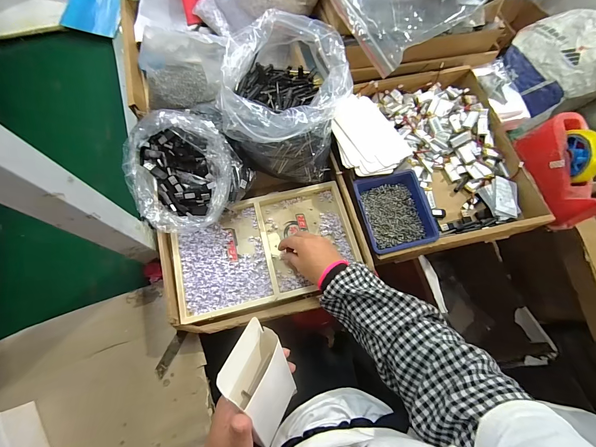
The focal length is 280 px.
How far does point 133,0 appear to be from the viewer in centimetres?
68.6

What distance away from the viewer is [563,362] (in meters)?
0.913

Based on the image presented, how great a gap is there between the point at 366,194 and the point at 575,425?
60.0 centimetres

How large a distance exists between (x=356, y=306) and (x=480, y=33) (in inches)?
25.46

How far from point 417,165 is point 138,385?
2.107 feet

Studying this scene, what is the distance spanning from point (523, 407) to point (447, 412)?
0.059m

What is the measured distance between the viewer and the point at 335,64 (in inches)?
17.61

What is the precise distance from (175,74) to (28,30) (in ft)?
1.543

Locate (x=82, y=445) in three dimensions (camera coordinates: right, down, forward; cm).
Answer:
(-33.1, 34.0, 43.1)

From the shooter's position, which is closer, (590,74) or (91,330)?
(91,330)

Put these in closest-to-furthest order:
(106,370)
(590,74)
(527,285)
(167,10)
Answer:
(106,370)
(167,10)
(527,285)
(590,74)

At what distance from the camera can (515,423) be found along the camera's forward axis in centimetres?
22.3

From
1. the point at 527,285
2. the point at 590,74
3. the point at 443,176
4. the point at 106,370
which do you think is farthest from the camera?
the point at 590,74

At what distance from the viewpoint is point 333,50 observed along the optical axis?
0.443 meters

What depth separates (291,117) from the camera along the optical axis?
0.410m

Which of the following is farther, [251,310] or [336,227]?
[336,227]

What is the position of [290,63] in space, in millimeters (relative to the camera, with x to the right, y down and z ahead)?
(-18, -386, 672)

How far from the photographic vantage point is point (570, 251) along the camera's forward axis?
688mm

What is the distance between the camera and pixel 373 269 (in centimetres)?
48.6

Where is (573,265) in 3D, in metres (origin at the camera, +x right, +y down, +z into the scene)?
(0.662, 0.099, 0.690)

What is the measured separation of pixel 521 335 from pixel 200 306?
1.060 meters

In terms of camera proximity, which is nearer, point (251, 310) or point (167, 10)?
point (251, 310)

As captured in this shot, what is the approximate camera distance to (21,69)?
0.647m
